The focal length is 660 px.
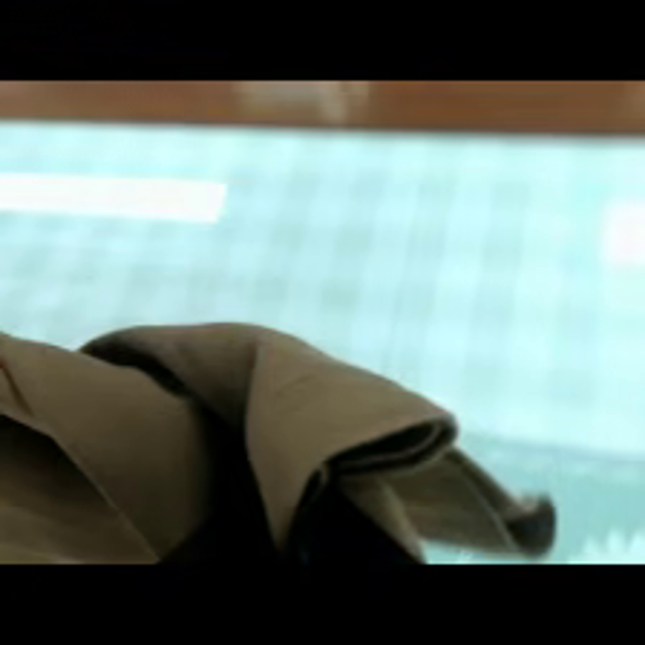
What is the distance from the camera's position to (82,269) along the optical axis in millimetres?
785

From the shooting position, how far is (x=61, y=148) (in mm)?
866

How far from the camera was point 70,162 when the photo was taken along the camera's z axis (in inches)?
33.55

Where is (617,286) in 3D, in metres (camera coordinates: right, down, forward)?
(0.332, -0.071, 0.652)

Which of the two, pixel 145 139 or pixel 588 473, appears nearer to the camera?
pixel 588 473

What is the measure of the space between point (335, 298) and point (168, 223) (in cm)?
22.9

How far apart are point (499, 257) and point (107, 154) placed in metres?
0.502

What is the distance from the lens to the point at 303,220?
75.9cm

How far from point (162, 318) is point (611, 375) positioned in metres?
0.459

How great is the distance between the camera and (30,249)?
32.01 inches

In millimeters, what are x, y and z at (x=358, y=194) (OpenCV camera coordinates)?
(90, -189, 760)

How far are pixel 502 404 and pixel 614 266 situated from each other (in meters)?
0.187

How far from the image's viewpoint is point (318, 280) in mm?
723

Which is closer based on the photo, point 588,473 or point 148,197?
point 588,473

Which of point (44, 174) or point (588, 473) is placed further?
point (44, 174)

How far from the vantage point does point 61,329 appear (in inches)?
29.69

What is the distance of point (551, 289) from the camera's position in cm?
66.6

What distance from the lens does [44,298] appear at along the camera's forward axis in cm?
77.8

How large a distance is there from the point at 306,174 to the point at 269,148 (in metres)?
0.062

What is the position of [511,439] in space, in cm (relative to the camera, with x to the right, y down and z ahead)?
(21.2, 7.4, 60.7)

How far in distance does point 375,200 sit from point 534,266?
0.189 m
